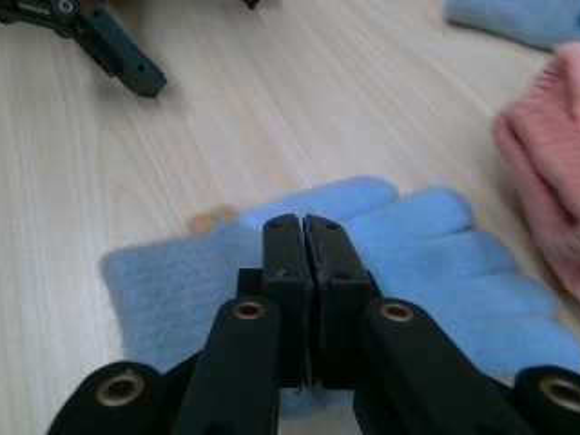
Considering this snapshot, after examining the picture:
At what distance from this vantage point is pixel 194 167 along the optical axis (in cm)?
16.9

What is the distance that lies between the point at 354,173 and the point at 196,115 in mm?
79

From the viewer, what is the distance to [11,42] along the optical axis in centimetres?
21.9

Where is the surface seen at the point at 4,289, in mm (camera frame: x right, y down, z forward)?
(-111, 28, 145)

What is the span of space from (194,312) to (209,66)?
5.45 inches

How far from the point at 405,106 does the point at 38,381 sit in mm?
182

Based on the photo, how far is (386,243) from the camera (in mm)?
133

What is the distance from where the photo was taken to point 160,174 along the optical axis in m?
0.168

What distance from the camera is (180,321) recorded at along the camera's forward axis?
10.9cm

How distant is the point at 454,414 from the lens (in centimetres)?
5.0

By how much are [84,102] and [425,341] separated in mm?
195

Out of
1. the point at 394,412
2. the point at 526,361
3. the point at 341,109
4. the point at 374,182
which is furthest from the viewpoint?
the point at 341,109

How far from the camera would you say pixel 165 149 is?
0.175m

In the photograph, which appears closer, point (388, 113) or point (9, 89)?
point (388, 113)

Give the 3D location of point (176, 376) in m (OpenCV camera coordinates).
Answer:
(-0.018, 0.025, 0.061)

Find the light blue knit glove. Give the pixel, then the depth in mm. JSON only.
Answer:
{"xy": [421, 272], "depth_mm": 125}

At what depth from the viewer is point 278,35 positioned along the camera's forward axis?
0.684 ft

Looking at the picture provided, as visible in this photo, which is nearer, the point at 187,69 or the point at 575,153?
the point at 575,153
